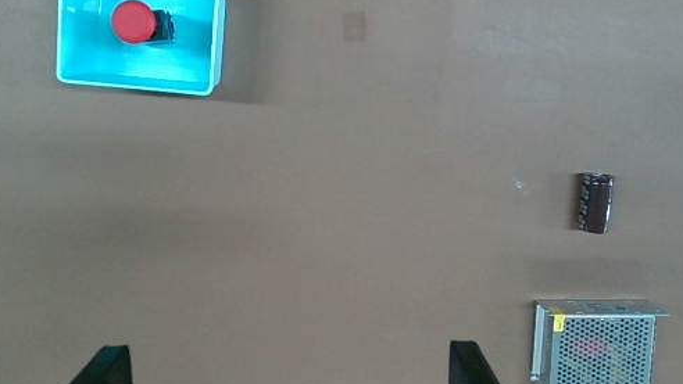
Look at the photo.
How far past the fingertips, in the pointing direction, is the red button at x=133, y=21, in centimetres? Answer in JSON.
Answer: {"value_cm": 32.4}
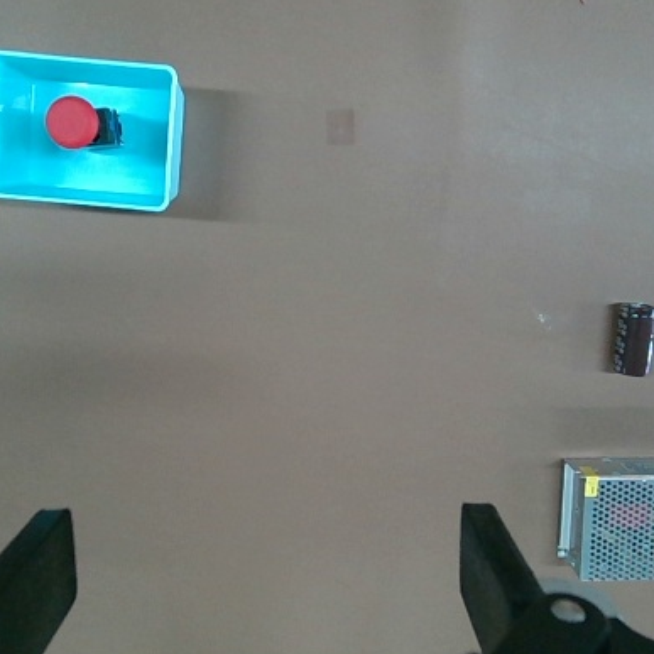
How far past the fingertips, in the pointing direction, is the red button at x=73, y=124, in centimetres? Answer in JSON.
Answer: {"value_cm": 32.6}
